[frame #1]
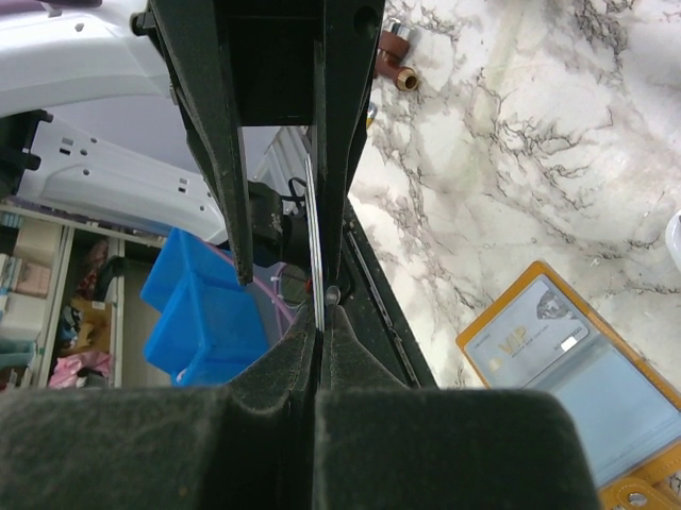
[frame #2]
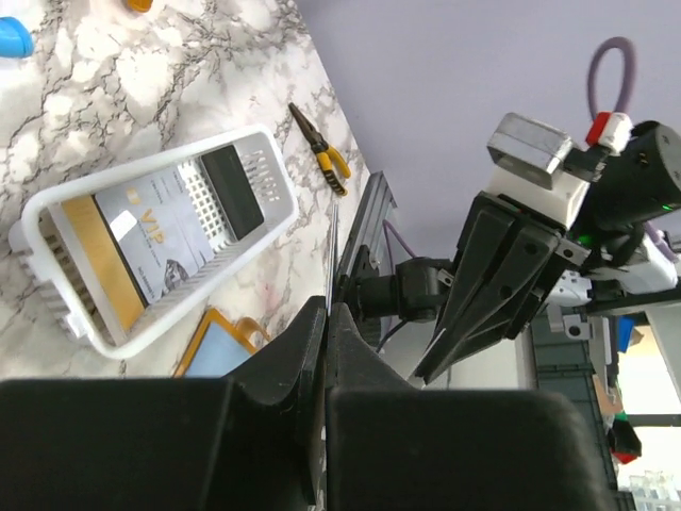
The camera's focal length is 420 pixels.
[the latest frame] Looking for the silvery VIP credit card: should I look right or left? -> Left
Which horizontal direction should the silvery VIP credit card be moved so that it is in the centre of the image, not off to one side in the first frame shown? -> Left
